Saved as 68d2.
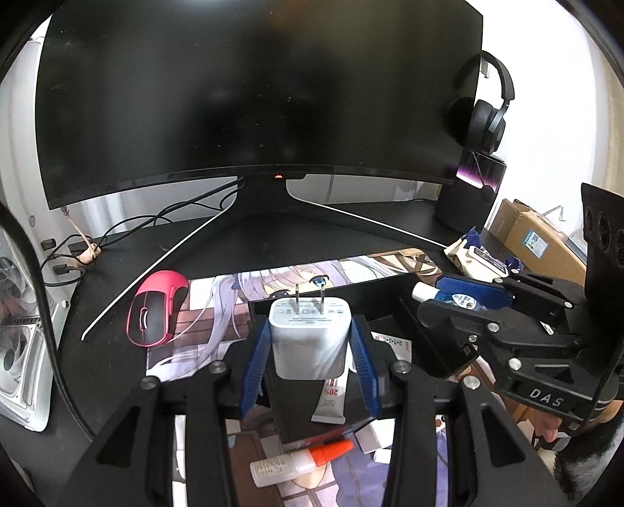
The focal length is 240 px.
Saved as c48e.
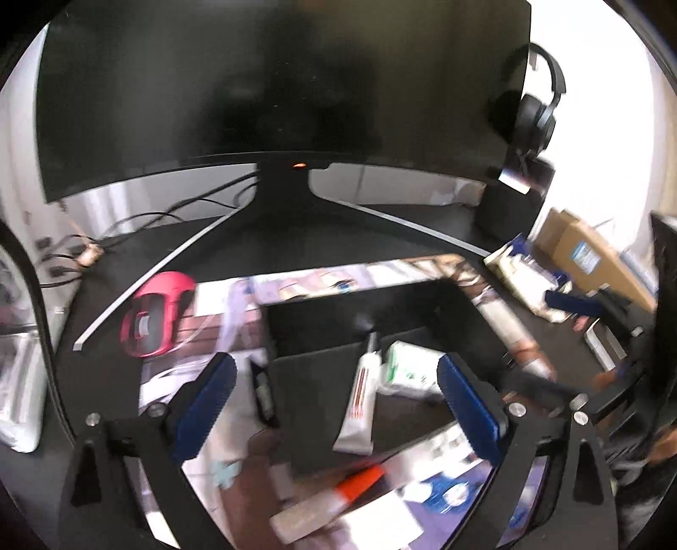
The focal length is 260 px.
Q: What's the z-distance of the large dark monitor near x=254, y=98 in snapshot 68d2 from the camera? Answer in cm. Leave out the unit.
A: 19
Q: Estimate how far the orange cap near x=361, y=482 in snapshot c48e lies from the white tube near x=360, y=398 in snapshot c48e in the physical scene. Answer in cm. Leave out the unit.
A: 7
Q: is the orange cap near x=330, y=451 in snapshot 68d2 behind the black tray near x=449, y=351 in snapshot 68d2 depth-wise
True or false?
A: false
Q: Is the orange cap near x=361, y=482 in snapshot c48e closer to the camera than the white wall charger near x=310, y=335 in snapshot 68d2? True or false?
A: false
